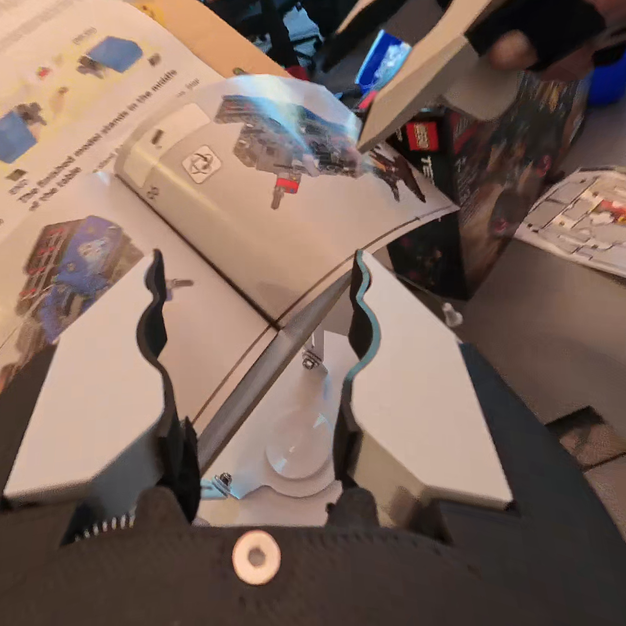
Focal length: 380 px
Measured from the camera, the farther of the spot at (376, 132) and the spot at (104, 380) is the spot at (376, 132).
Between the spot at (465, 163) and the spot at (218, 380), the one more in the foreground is the spot at (218, 380).
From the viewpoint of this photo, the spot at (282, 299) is 17.6 cm away.
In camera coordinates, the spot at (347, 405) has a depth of 7.7 cm.
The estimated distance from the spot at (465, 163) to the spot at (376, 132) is 11.1 cm.
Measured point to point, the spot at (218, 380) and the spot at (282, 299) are 4.8 cm apart.
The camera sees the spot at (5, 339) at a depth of 14.6 cm.
